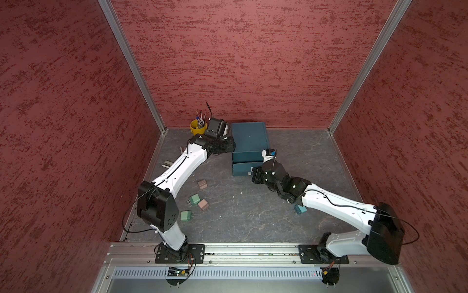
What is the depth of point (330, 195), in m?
0.51
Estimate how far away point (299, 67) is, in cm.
92.9
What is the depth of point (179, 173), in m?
0.50
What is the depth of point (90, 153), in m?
0.67
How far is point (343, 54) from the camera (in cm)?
88.2
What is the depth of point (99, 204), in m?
0.71
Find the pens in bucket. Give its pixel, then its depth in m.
(200, 117), 1.122 m
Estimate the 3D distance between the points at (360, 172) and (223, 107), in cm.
88.2
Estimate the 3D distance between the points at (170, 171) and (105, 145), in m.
0.45
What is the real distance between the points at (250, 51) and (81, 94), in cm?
71.2
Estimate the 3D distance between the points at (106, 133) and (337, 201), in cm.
89.4
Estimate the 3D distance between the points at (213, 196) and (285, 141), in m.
0.58
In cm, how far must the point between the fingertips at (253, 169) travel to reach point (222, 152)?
16.2
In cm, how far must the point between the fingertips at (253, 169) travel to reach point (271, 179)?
20.6
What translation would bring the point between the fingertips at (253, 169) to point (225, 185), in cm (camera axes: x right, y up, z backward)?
-13.8, -11.2, -16.0
